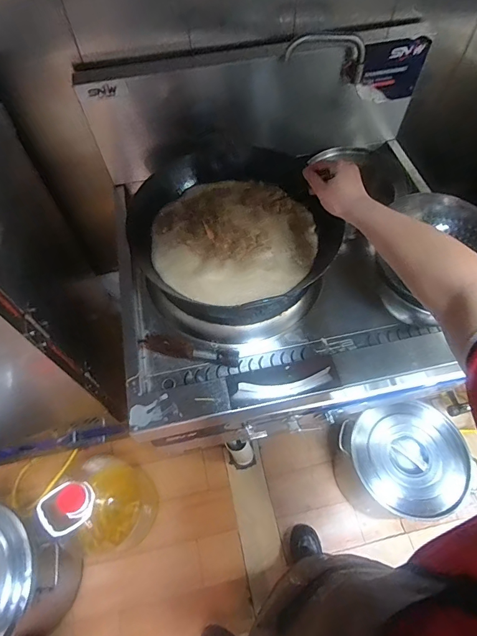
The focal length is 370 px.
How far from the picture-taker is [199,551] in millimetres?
1366

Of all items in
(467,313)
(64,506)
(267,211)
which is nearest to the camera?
(467,313)

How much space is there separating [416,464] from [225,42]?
132.8 centimetres

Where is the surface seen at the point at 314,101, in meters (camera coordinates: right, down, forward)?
(0.243, -0.698, 1.186)

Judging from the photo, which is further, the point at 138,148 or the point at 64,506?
the point at 138,148

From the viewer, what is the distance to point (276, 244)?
86.0cm

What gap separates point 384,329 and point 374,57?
0.721 meters

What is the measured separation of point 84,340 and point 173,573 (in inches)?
35.18

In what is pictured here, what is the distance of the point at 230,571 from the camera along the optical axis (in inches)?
52.59

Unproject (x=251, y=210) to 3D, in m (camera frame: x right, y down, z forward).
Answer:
(0.033, -0.267, 0.917)

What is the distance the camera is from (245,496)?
1.455 m

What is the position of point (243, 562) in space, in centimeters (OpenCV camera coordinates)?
(1.9, 89.7, 135.3)

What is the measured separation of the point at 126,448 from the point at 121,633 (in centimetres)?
61.2

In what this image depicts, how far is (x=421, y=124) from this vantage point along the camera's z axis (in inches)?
64.58

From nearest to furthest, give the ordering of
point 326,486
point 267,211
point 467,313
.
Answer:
point 467,313 → point 267,211 → point 326,486

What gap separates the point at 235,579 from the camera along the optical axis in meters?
1.324

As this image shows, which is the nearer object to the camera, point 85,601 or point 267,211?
point 267,211

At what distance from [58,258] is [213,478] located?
3.320 feet

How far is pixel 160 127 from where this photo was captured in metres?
1.351

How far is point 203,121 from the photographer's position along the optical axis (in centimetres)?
137.5

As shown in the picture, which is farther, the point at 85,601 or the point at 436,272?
the point at 85,601

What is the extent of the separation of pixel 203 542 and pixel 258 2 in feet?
5.542

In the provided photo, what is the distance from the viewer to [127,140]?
1287 millimetres
